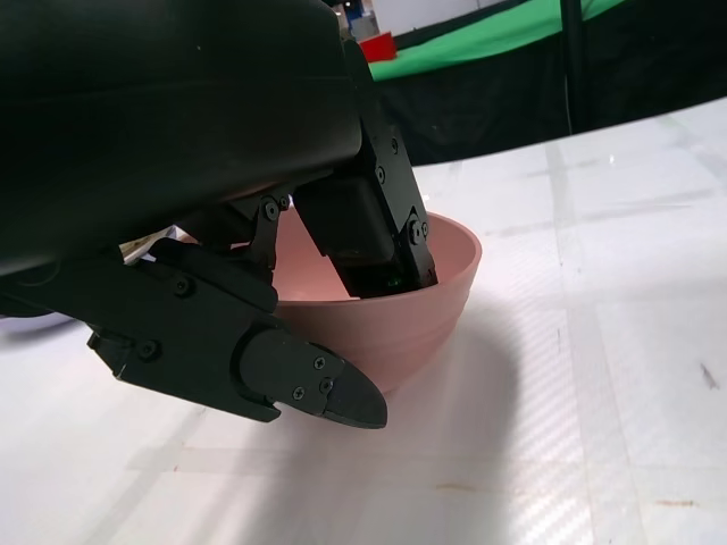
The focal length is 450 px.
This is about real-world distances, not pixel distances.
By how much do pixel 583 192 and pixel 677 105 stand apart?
43.3cm

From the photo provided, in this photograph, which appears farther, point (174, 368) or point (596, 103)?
point (596, 103)

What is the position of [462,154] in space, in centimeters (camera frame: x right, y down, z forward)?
(13.6, -17.2, 65.5)

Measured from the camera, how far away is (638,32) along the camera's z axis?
0.57m

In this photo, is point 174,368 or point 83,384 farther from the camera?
point 83,384

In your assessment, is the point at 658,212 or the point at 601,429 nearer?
the point at 601,429

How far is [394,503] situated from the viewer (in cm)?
14.1

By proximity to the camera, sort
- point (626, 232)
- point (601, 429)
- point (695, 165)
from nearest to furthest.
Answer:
point (601, 429), point (626, 232), point (695, 165)

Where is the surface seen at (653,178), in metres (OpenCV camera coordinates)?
(0.181, -0.060, 0.284)

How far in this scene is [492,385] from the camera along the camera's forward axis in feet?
0.56

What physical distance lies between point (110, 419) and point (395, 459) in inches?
6.71

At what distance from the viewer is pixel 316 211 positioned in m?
0.13

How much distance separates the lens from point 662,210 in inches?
9.66

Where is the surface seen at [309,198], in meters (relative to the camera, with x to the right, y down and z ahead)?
(-0.017, -0.022, 0.130)

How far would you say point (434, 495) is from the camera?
139 mm

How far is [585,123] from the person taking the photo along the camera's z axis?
0.61 meters

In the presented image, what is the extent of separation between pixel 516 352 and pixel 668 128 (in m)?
0.29

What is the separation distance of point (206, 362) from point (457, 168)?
0.39 metres

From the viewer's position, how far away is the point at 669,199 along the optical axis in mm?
253

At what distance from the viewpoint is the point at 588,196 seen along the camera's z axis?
291mm

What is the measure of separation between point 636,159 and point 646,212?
0.301 feet

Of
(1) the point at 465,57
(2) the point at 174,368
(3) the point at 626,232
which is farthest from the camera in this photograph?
(1) the point at 465,57

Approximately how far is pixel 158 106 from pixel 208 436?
0.574 feet
